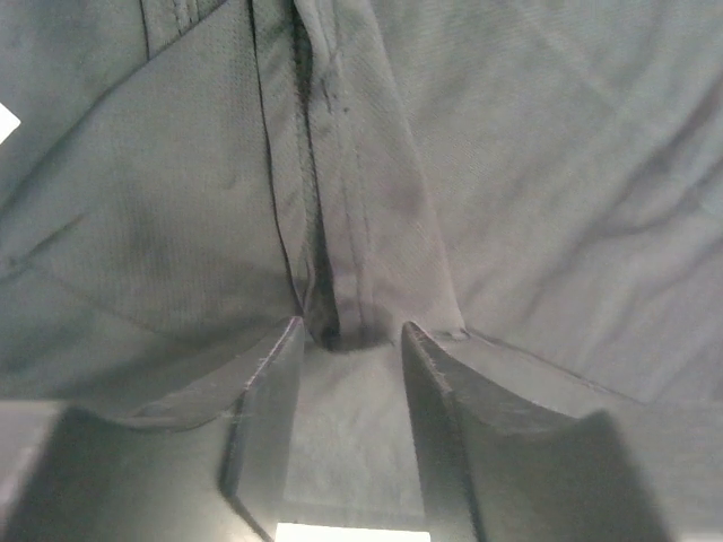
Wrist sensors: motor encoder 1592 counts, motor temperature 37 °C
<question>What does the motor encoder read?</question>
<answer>1592 counts</answer>
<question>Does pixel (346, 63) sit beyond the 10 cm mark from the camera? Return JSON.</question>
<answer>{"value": true}</answer>
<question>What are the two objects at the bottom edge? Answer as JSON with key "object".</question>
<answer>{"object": "gripper fingers"}</answer>
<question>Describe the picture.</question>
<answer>A two-fingered gripper is held over a wrinkled dark grey cloth with a stitched, folded opening running down its middle.</answer>
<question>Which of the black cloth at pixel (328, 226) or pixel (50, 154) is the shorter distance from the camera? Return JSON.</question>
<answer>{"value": "pixel (50, 154)"}</answer>
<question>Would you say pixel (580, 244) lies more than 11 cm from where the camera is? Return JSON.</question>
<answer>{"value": true}</answer>
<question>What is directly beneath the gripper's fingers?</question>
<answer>Dark grey fabric</answer>
